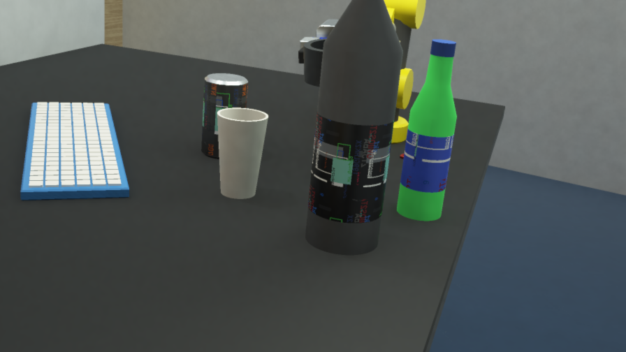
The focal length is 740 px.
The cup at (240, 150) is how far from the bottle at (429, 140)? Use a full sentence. Going straight from the bottle at (429, 140) to the cup at (240, 150) covers 0.242 m.
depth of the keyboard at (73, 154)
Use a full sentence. The scene depth at the keyboard at (73, 154) is 1.042 m.
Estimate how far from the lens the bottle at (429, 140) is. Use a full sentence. In camera coordinates, the bottle at (429, 140) has a depth of 0.934 m.
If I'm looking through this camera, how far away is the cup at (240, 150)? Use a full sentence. The cup at (240, 150) appears at a camera distance of 0.955 m.
